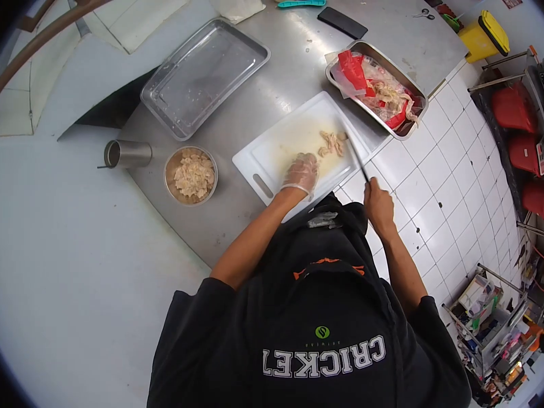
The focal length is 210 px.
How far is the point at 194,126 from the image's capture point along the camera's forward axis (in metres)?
0.59

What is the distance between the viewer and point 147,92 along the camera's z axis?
1.793ft

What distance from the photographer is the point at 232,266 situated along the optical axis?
373 mm

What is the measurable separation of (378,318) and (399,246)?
0.28m

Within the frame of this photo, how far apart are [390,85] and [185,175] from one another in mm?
686

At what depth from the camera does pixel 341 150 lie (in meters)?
0.57

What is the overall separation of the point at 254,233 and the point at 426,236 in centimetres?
172.4

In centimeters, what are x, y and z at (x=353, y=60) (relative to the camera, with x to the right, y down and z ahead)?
(22.5, -41.2, 45.9)

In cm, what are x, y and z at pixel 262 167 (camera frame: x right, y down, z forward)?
(-2.7, -10.6, 59.5)

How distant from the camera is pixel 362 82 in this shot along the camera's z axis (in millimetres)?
450

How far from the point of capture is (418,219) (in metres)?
1.42

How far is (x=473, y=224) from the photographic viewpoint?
1.34 metres

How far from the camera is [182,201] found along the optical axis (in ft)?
1.99

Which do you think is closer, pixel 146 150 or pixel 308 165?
pixel 308 165

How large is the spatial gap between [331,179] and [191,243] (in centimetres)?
51.1

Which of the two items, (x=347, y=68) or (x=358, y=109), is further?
(x=358, y=109)

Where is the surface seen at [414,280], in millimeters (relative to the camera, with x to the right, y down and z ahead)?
(315, 174, 364)

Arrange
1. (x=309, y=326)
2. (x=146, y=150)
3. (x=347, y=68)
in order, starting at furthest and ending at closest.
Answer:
(x=146, y=150), (x=347, y=68), (x=309, y=326)

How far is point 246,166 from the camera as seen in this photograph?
60.1 cm

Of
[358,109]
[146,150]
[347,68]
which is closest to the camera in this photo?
[347,68]

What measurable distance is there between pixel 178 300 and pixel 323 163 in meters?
0.50

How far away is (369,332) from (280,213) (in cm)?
32.1

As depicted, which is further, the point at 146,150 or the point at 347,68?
the point at 146,150
